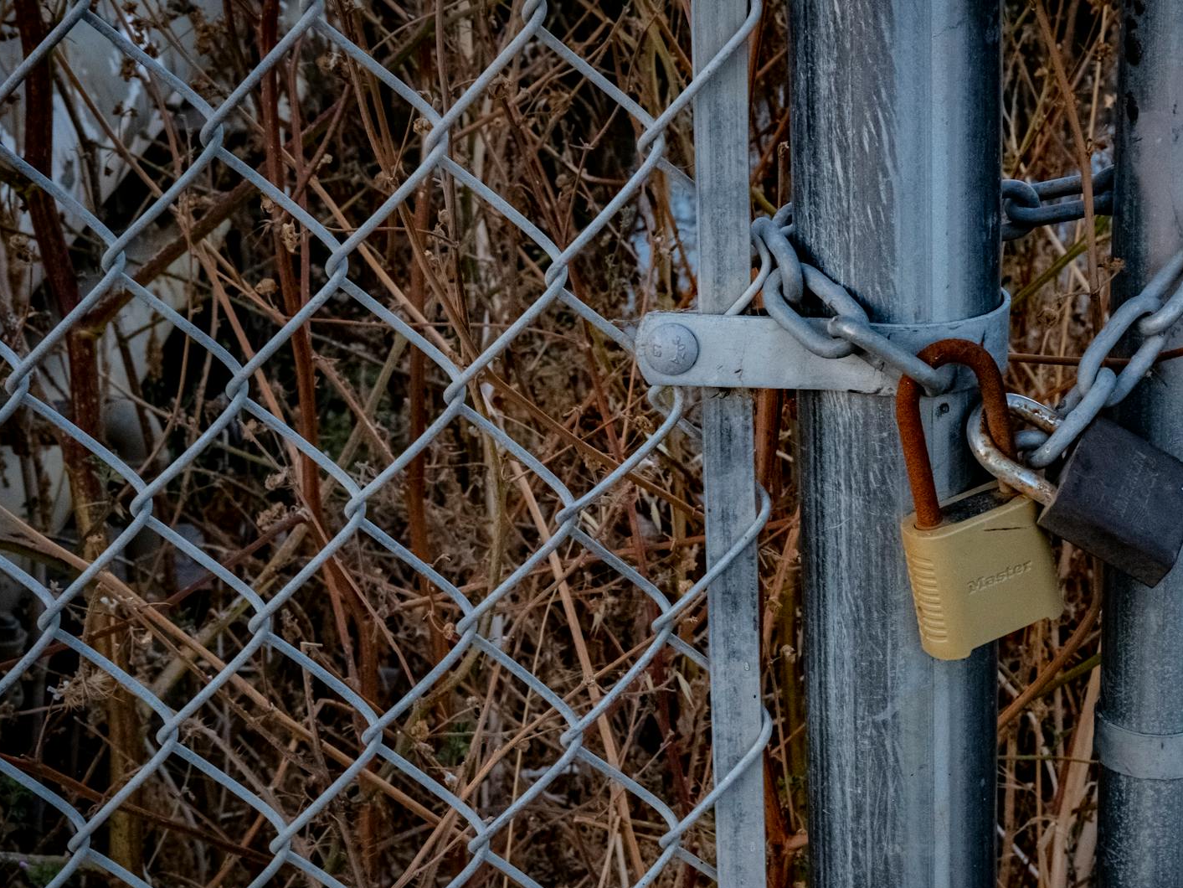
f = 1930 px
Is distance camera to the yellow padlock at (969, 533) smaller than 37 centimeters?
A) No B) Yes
A
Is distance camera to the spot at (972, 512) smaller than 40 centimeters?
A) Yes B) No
B
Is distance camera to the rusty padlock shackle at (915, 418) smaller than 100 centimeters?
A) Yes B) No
A
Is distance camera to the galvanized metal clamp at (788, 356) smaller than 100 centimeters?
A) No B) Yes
B
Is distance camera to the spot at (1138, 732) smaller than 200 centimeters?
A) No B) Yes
B
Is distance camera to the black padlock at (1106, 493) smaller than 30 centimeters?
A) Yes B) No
B
